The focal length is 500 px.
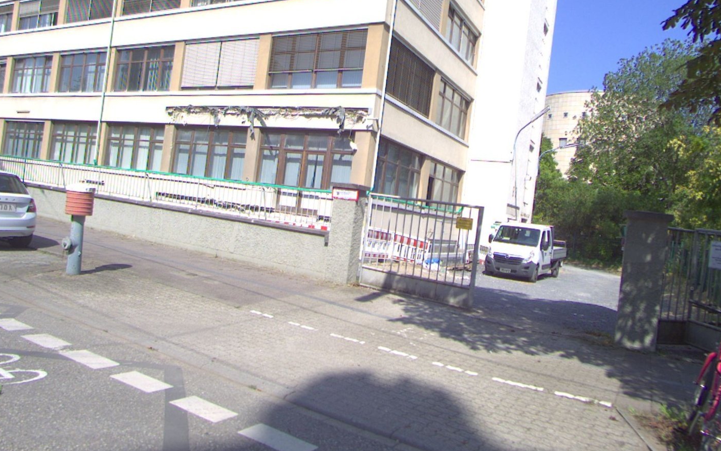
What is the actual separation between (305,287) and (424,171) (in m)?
17.0

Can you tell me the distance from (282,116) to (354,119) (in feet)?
12.4

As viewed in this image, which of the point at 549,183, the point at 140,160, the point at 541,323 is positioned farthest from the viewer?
the point at 549,183

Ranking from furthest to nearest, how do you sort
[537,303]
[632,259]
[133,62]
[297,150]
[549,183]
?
[549,183]
[133,62]
[297,150]
[537,303]
[632,259]

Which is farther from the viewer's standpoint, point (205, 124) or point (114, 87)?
point (114, 87)

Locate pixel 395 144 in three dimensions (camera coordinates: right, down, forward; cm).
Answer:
(157, -348, 2238)

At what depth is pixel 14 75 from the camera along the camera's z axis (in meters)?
34.7

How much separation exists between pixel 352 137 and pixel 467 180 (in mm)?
11367

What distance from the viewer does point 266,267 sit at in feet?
35.4

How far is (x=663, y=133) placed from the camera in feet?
100

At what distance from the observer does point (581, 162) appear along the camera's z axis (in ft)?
176

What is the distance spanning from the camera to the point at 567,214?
4572cm

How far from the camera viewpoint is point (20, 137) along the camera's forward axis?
34.4 meters

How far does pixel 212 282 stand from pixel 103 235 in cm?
608

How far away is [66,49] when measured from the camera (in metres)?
31.0

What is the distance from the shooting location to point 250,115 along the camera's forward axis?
2322cm

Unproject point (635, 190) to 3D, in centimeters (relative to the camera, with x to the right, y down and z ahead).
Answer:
(2532, -313, 4659)

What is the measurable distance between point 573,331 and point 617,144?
2909 centimetres

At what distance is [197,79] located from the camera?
996 inches

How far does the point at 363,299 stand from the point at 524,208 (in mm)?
27218

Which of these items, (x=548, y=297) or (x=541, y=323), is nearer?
(x=541, y=323)

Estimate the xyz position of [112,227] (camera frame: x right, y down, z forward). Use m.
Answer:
(-6.66, 0.05, 13.51)

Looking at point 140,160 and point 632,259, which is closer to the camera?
point 632,259
